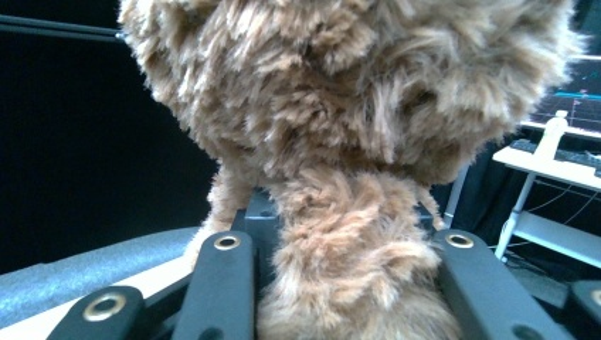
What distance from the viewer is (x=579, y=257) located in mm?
1510

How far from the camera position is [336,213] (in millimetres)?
69

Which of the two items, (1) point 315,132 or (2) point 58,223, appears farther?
(2) point 58,223

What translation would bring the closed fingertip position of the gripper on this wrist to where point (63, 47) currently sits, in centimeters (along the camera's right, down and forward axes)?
(-75.6, -39.3, 85.2)

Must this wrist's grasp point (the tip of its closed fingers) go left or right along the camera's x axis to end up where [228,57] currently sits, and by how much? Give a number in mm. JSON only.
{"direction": "left", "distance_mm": 24}

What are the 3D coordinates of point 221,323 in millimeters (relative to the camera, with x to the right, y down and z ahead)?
(-13, 25, 50)

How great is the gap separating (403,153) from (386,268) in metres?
0.026

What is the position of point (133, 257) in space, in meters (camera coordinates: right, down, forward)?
(-0.743, 0.391, 1.372)

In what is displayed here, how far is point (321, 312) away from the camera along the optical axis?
0.202 ft

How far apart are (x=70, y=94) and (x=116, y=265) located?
2.392 ft

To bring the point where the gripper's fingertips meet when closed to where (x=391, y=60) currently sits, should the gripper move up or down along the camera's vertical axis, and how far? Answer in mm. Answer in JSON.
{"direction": "up", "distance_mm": 29}

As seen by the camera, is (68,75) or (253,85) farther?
(68,75)

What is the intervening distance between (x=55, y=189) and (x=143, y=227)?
37.5 cm

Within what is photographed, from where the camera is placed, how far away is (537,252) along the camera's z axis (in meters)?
1.765

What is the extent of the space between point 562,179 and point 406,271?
147.2cm

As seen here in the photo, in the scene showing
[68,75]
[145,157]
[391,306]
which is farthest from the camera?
[145,157]

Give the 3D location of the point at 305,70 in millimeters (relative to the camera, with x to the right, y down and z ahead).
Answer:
(1, -20, 63)

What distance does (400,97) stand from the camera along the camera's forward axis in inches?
2.54

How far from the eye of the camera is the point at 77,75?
101.5 centimetres

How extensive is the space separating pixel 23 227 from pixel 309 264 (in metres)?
1.470

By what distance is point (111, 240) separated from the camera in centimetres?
132.2

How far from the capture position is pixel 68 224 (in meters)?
1.199

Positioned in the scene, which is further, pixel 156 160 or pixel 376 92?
pixel 156 160

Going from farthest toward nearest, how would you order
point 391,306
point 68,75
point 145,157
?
point 145,157
point 68,75
point 391,306

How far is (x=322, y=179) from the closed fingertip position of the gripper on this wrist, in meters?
0.041

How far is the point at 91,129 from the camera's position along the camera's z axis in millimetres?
1107

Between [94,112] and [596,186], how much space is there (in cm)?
180.9
